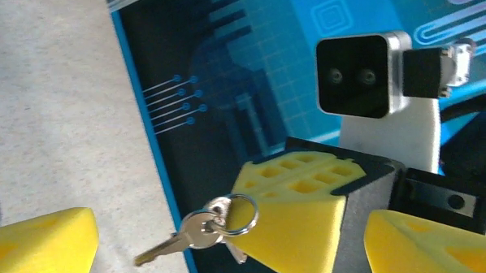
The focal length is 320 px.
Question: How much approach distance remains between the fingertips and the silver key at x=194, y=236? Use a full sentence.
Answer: Projected onto the approach axis, the distance from the fingertips to the silver key at x=194, y=236 comes to 0.9 centimetres.

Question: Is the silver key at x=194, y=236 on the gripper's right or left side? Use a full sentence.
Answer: With the gripper as reference, the silver key at x=194, y=236 sits to the left.

